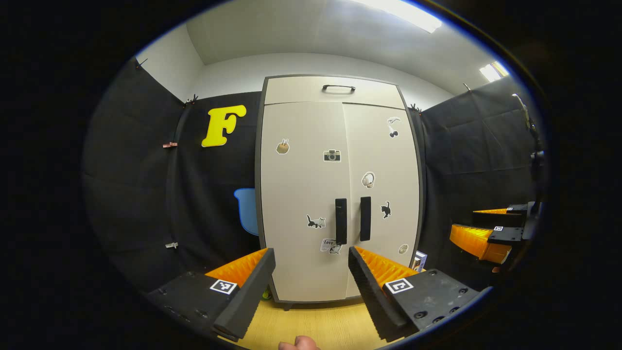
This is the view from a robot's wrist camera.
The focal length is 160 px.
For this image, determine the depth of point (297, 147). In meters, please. I'd say 0.421 meters.
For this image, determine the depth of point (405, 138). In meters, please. I'd say 0.431 meters.
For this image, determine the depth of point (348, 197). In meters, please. I'd say 0.407 meters.
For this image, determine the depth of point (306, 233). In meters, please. I'd say 0.402 meters.
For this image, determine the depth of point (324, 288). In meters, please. I'd say 0.388 meters.
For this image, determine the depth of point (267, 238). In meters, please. I'd say 0.396 meters.
